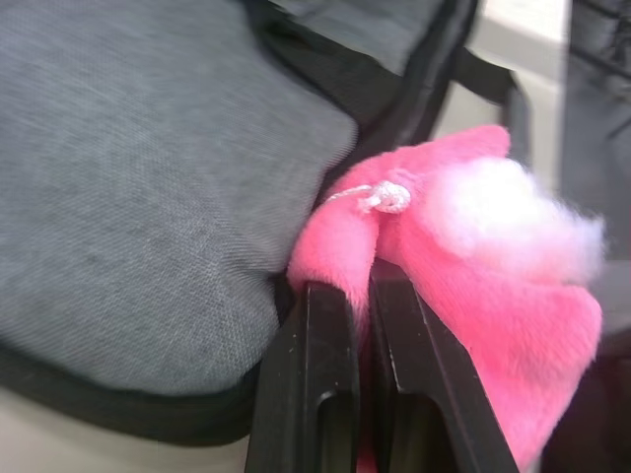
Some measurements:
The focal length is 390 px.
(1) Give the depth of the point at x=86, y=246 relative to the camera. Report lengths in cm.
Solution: It's 7.4 centimeters away.
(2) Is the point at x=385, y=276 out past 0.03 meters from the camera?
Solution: Yes.
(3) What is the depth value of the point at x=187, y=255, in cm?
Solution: The depth is 7.8 centimeters.
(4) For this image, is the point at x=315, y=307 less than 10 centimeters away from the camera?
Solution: Yes.
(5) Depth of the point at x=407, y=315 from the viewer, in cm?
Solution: Its depth is about 6.9 centimeters.
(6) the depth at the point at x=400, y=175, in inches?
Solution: Close to 4.0 inches.
